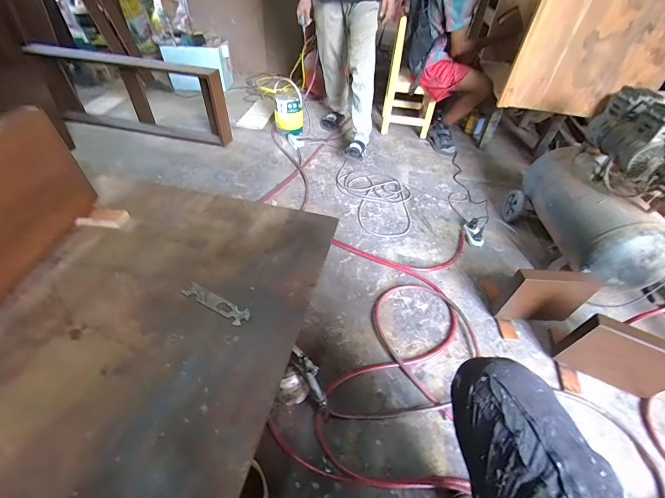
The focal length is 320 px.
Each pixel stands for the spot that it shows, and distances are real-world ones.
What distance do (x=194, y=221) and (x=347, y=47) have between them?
1470mm

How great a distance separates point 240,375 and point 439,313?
2.580ft

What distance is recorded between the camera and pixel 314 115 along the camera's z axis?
2149 mm

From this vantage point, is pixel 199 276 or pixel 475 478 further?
pixel 199 276

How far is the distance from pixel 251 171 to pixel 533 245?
138.9cm

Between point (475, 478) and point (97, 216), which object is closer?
point (475, 478)

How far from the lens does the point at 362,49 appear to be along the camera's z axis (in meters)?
1.51

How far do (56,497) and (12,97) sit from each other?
186.2cm

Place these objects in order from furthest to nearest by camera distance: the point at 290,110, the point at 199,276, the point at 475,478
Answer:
the point at 290,110
the point at 199,276
the point at 475,478

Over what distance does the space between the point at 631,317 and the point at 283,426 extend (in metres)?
1.25

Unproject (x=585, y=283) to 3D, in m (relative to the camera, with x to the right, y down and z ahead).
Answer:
(0.814, 0.110, 1.013)

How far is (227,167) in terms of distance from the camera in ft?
5.36

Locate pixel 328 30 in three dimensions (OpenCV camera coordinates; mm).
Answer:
(-23, -1142, 1643)

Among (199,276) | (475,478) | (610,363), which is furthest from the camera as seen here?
(610,363)

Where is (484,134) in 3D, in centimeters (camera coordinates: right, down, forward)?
(94.7, -71.4, 196.8)

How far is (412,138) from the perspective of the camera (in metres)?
2.00

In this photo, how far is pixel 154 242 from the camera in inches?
25.47

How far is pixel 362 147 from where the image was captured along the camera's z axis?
1723 mm

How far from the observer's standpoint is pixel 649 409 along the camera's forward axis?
90.1cm

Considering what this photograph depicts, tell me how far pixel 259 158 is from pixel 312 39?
89.1 centimetres

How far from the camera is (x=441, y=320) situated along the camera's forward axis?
3.429 feet

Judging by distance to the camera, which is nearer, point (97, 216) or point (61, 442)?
point (61, 442)

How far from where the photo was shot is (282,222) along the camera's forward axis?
715mm
